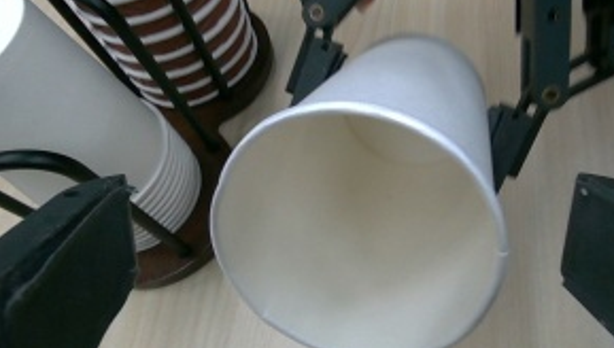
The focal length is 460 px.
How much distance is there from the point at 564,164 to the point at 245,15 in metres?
0.204

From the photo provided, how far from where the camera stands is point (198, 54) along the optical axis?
25.3cm

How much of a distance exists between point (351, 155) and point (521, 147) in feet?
0.192

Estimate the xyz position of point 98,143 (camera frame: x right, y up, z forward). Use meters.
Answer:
(-0.086, 0.013, 0.190)

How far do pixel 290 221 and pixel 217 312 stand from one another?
0.120 metres

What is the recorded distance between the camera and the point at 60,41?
17.0cm

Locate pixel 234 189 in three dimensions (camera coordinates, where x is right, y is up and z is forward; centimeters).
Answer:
(-1.8, -0.4, 11.6)

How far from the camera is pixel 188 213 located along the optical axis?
0.257 m

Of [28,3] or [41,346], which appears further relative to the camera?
[28,3]

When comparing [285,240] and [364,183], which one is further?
[364,183]

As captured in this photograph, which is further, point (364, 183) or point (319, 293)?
point (364, 183)

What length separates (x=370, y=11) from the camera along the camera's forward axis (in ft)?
1.043

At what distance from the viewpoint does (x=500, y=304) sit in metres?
0.218

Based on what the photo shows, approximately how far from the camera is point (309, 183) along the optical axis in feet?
0.499

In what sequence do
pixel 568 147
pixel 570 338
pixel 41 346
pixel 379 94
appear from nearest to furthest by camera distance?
pixel 41 346 < pixel 379 94 < pixel 570 338 < pixel 568 147

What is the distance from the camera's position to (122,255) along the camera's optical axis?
8.6 centimetres

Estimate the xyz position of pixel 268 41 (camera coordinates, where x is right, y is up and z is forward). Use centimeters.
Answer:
(-2.6, 9.0, 30.9)

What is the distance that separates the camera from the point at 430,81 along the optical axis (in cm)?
11.4

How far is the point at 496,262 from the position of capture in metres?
0.094

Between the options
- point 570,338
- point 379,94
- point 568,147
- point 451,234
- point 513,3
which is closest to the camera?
point 379,94

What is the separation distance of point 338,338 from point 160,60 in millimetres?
187

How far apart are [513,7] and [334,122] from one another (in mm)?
205

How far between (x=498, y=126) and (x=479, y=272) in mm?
53
